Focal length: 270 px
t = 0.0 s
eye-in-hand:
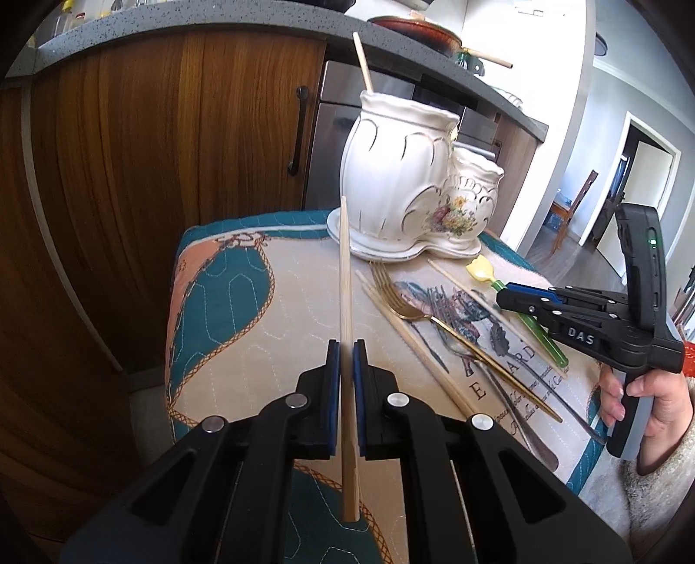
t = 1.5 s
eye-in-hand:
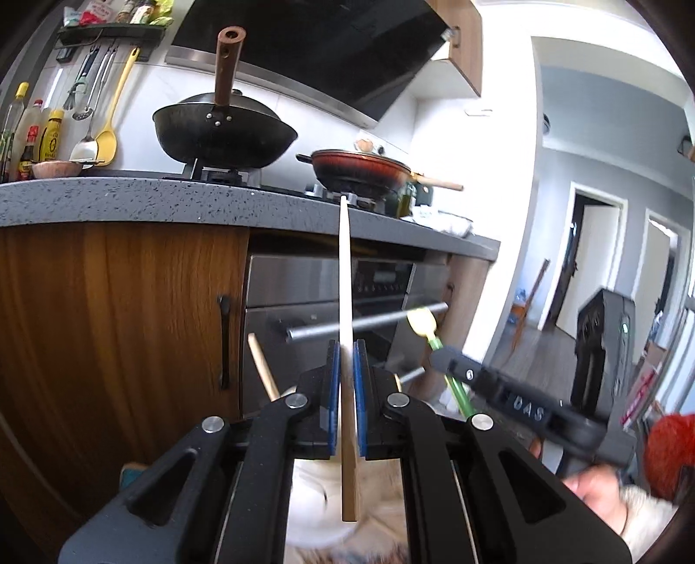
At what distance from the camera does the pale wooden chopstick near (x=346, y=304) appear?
14 cm
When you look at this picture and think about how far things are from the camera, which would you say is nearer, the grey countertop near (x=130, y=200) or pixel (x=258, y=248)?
the grey countertop near (x=130, y=200)
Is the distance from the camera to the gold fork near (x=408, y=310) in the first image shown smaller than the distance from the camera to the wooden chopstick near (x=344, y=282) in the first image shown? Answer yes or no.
no
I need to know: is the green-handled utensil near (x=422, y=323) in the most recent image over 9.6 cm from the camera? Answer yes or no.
yes
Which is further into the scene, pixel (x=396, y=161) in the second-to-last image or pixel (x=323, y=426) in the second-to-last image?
pixel (x=396, y=161) in the second-to-last image
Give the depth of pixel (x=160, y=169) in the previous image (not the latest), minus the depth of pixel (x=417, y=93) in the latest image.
-85 cm
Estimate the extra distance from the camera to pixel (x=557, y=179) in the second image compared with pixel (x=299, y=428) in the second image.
238 cm
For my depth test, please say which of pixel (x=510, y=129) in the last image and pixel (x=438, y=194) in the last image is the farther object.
pixel (x=438, y=194) in the last image
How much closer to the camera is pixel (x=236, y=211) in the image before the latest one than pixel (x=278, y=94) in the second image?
35 cm
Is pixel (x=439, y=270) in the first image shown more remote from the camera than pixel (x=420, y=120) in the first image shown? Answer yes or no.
yes
